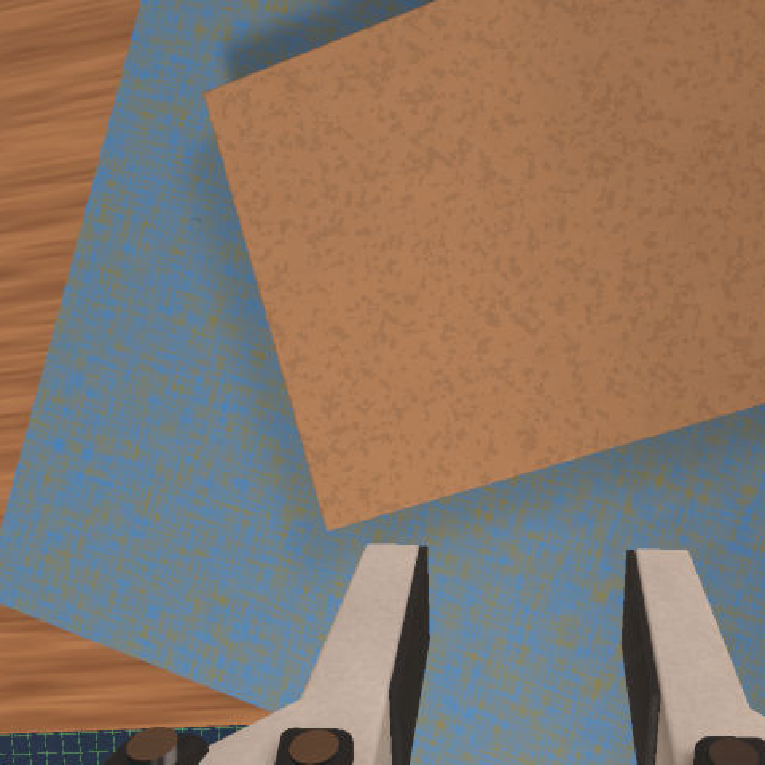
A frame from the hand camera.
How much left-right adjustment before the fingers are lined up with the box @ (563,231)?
right 0.4 in

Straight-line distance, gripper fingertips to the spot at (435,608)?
about 10.5 in

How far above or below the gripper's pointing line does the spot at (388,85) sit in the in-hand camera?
up 1.7 in

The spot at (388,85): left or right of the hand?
left

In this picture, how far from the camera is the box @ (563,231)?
about 14.0 in

